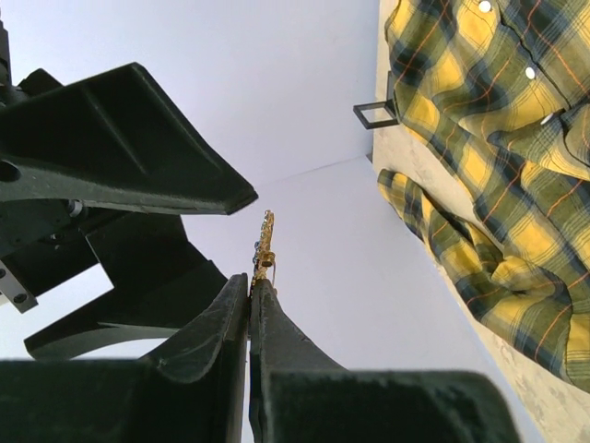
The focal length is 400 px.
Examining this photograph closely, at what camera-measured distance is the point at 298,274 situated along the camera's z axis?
33.67 inches

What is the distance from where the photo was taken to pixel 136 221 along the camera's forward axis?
211 millimetres

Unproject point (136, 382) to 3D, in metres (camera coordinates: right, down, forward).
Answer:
(-0.013, 0.014, 0.033)

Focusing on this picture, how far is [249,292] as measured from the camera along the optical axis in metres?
0.130

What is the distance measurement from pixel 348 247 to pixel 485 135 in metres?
0.473

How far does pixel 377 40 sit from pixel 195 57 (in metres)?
0.349

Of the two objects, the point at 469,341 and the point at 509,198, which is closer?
the point at 509,198

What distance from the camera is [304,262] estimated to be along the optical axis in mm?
875

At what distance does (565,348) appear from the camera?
42.2 cm

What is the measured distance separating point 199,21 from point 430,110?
42.3 cm

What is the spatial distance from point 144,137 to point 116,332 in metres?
0.110

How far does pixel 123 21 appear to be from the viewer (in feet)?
2.131

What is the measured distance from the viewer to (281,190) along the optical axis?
1017mm

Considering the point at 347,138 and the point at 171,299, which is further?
the point at 347,138

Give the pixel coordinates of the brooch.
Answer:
(265, 247)

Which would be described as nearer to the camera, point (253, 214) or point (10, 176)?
point (10, 176)

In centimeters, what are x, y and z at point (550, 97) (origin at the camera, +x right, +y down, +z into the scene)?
(25.7, -12.5, 41.3)

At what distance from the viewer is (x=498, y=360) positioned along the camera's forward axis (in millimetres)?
688
